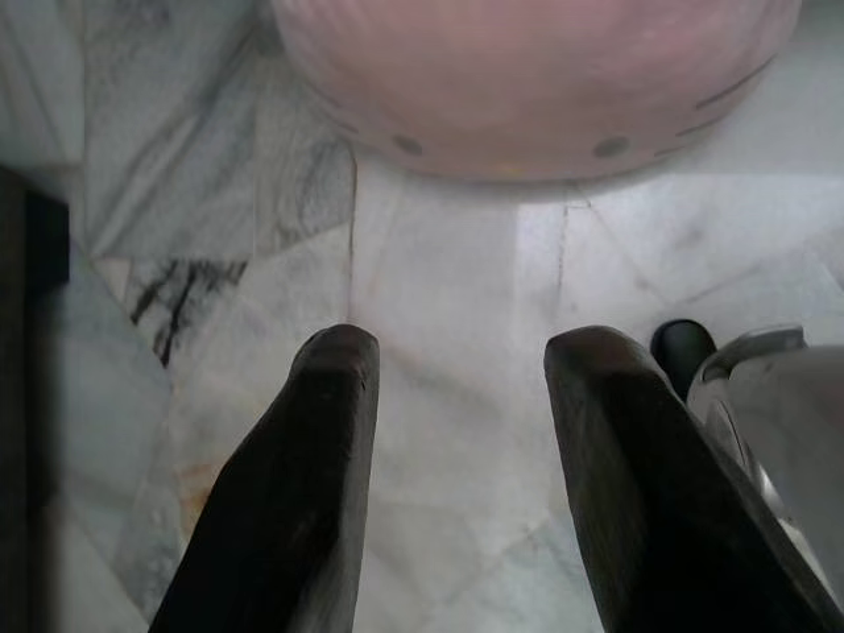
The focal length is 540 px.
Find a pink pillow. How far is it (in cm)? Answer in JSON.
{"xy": [528, 79], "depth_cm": 38.8}
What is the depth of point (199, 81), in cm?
71.1
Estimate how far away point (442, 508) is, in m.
0.662
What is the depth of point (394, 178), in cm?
64.7
